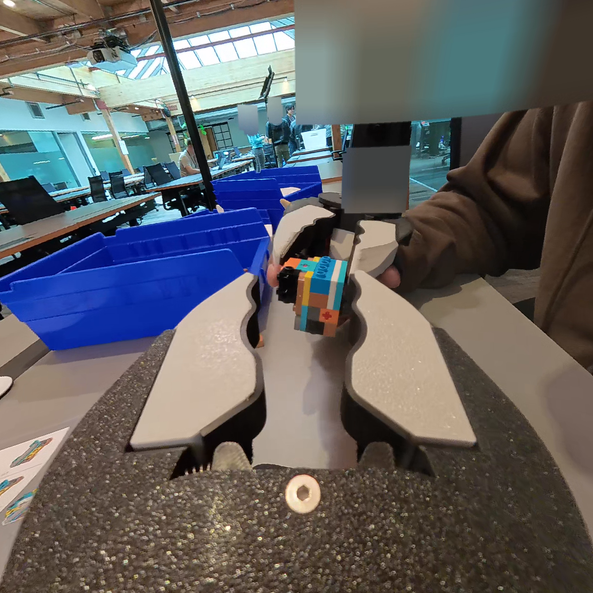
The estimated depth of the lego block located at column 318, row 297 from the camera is 144mm.
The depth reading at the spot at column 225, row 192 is 918mm.
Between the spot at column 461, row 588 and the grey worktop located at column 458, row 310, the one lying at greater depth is the grey worktop located at column 458, row 310.
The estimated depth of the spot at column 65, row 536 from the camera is 50mm.
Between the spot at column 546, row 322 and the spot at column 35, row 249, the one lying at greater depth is the spot at column 35, row 249.
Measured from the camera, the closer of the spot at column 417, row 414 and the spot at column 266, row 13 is the spot at column 417, row 414.
